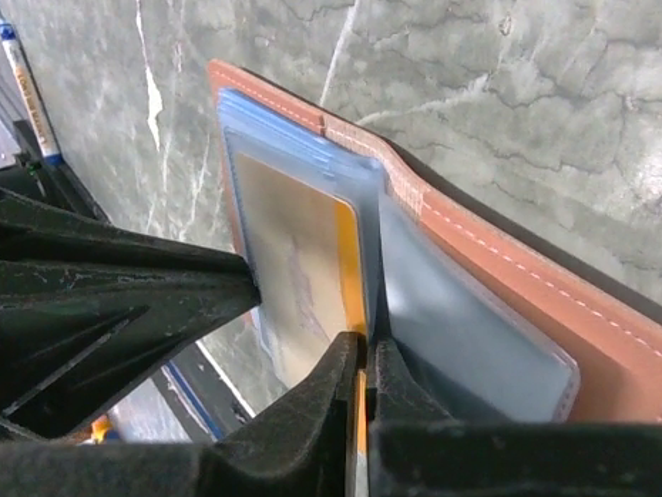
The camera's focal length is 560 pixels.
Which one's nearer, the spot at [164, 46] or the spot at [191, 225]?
spot at [164, 46]
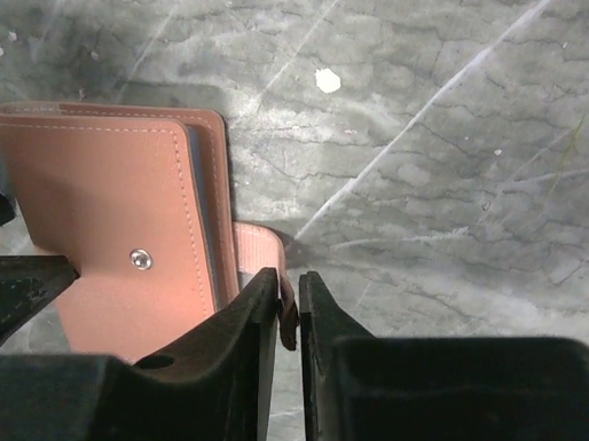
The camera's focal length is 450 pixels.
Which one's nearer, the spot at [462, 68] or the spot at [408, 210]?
spot at [462, 68]
